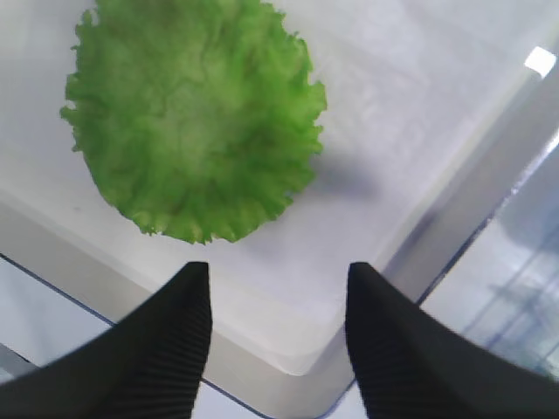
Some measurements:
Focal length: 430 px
### Give me the depth of the point at (210, 56). [centimeters] A rough figure will do.
17

### Give me the depth of the point at (473, 332). [centimeters] A rough figure will do.
21

### Give me the depth of the point at (231, 75). [centimeters] A rough figure will do.
17

### Give me the depth of the point at (421, 211). [centimeters] A rough figure will do.
19

### Give me the depth of the point at (360, 149). [centimeters] A rough figure will do.
19

